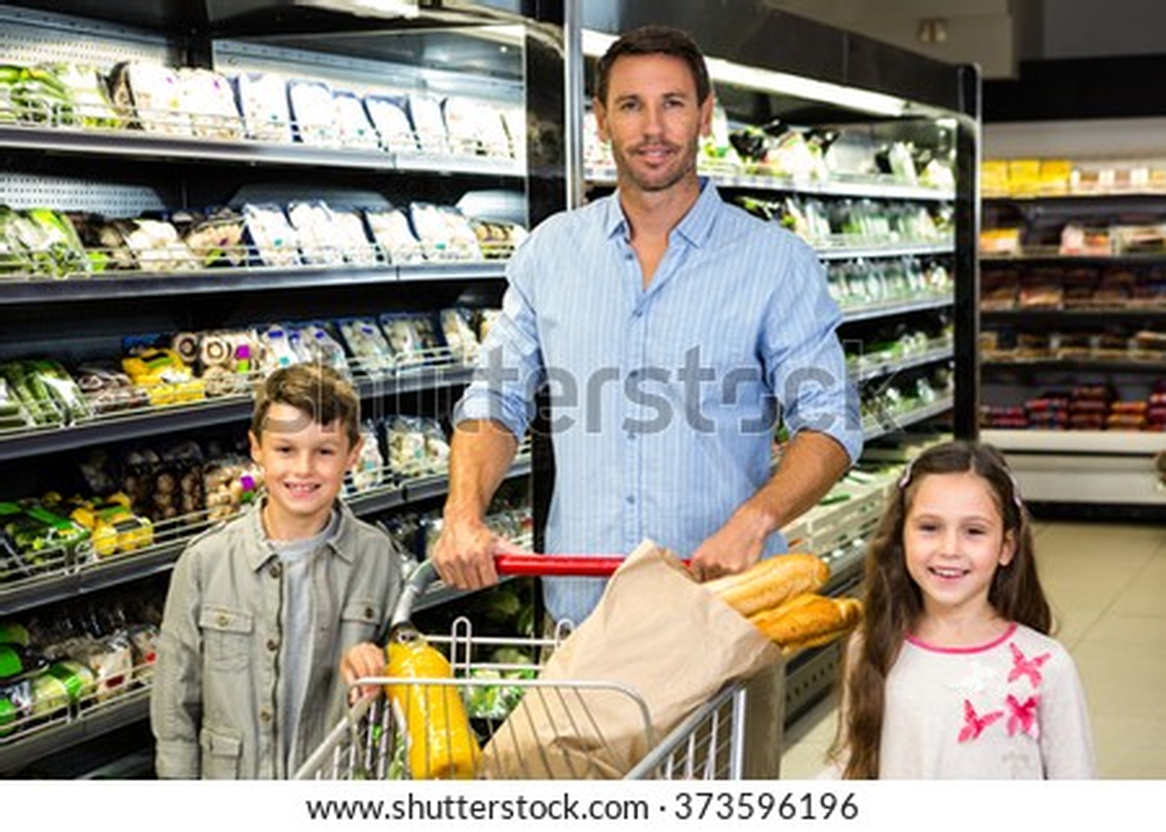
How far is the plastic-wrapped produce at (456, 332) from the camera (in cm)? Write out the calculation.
Opposite edges: (453, 307), (468, 363)
True size: about 16.3 cm
Apparent size = sqrt((468 - 453)^2 + (363 - 307)^2) = 58 px
Focal length: about 1770 px
Distance = focal length * true size / apparent size = 1770 * 16.3 / 58 = 497.4 cm
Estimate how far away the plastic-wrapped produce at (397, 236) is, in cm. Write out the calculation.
Opposite edges: (380, 209), (407, 264)
True size: about 16.4 cm
Apparent size = sqrt((407 - 380)^2 + (264 - 209)^2) = 61 px
Distance = focal length * true size / apparent size = 1770 * 16.4 / 61 = 475.9 cm
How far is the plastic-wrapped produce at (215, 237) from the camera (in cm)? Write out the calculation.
Opposite edges: (182, 237), (245, 237)
True size: about 14.5 cm
Apparent size = 245 - 182 = 63 px
Distance = focal length * true size / apparent size = 1770 * 14.5 / 63 = 407.4 cm
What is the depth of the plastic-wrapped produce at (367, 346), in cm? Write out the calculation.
Opposite edges: (354, 318), (381, 372)
True size: about 16.3 cm
Apparent size = sqrt((381 - 354)^2 + (372 - 318)^2) = 60 px
Distance = focal length * true size / apparent size = 1770 * 16.3 / 60 = 480.9 cm
